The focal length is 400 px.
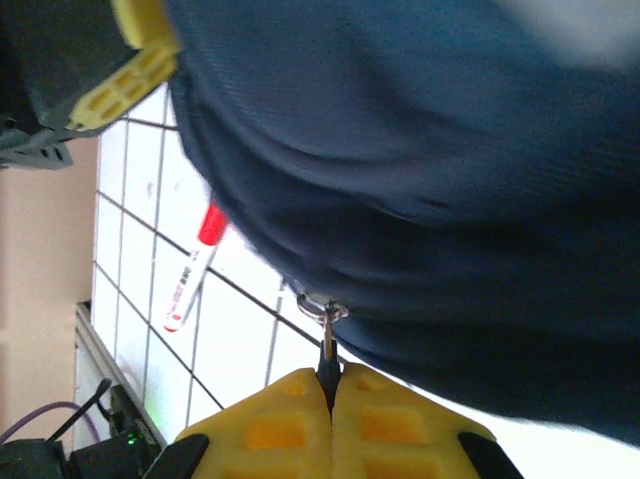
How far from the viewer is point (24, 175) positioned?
1.748ft

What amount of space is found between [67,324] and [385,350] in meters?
0.672

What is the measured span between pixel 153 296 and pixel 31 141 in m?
0.295

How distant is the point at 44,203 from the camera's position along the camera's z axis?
0.557 m

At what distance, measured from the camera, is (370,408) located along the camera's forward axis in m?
0.071

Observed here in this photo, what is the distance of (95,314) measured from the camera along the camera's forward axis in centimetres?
56.0

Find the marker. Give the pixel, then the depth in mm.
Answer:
[192,270], 307 mm

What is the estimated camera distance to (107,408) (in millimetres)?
484

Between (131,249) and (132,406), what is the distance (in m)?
0.181

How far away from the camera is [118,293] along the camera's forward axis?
0.482 meters

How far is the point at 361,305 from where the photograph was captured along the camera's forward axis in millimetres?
120

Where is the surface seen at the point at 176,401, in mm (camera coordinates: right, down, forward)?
(-135, 152, 369)

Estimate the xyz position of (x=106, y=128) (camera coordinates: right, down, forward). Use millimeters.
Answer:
(-87, -45, 163)

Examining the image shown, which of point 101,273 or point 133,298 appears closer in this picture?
point 133,298

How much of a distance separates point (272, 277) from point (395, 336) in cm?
14.3

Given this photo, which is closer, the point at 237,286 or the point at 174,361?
the point at 237,286

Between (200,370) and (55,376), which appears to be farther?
(55,376)

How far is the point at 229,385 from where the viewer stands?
0.977 ft
